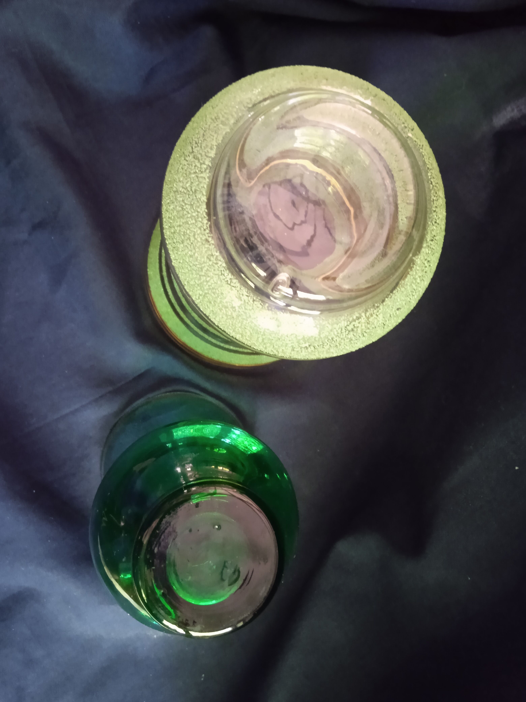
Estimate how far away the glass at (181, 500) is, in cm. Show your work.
Edge pixels: (193, 392), (193, 637)
Actual size ≈ 10.6 cm
Apparent size = 637 - 392 = 245 px
Focal length ≈ 570 px
Depth = focal length * actual size / apparent size = 570 * 10.6 / 245 = 24.7 cm
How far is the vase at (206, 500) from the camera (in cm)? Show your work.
Edge pixels: (189, 391), (189, 636)
Actual size ≈ 10.6 cm
Apparent size = 636 - 391 = 245 px
Depth = focal length * actual size / apparent size = 570 * 10.6 / 245 = 24.7 cm
